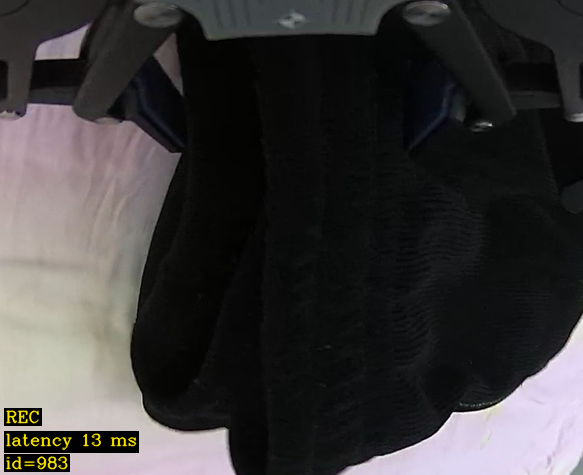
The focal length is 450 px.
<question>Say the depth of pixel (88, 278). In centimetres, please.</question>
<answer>around 16.3cm</answer>
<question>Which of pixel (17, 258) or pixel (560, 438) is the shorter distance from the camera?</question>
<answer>pixel (17, 258)</answer>
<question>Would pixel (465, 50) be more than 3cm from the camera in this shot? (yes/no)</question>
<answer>yes</answer>
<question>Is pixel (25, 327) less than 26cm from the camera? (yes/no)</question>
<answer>yes</answer>
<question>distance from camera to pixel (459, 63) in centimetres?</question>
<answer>around 7.0cm</answer>
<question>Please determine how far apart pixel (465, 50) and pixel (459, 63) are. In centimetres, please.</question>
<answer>around 0.5cm</answer>
